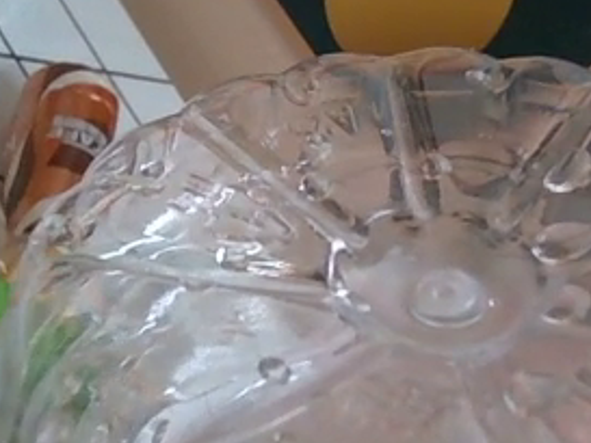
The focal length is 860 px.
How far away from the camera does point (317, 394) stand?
7.5 cm

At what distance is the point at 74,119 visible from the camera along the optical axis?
0.515m

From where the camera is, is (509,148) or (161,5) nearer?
(509,148)

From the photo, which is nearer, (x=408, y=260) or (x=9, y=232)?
(x=408, y=260)

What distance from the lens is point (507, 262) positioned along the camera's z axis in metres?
0.086

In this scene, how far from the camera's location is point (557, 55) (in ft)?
2.343

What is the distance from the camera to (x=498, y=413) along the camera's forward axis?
0.071 m

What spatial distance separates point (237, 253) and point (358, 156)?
0.020 metres

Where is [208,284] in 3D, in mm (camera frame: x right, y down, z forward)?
(-8, 6, 86)

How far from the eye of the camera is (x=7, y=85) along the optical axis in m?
0.594

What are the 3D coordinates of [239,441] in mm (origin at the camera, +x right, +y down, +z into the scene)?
(-4, 18, 71)

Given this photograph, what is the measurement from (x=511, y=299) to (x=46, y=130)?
45.8cm

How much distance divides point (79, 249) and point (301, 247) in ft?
0.075

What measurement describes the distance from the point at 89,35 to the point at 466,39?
0.316 metres

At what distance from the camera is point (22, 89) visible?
21.63 inches

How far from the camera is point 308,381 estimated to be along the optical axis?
0.076 m

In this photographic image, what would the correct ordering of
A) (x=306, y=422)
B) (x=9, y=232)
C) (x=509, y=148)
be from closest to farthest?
(x=306, y=422), (x=509, y=148), (x=9, y=232)

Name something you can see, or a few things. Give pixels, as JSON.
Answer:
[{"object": "clear bottle", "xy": [449, 396]}]
